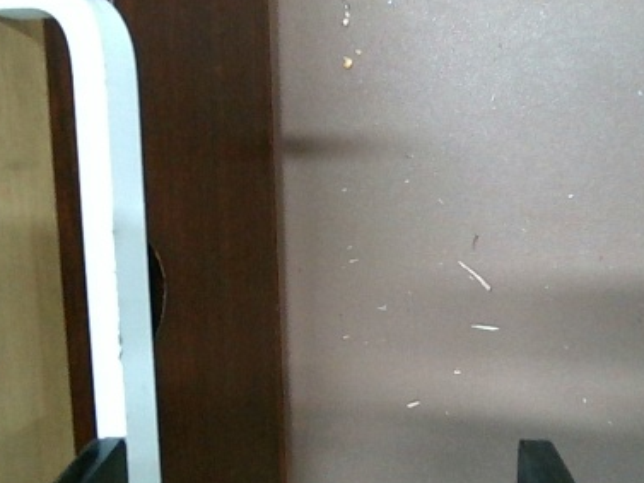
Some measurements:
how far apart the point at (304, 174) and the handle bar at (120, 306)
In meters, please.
About 0.157 meters, straight-line.
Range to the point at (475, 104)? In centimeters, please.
It's roughly 26.2 centimeters from the lens.
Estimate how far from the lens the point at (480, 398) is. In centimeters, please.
Somewhere near 28.1 centimeters.
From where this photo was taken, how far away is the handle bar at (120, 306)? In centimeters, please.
Its depth is about 14.7 centimeters.
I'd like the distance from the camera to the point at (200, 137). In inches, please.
Its depth is about 9.2 inches.
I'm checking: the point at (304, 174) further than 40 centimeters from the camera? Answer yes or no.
No.
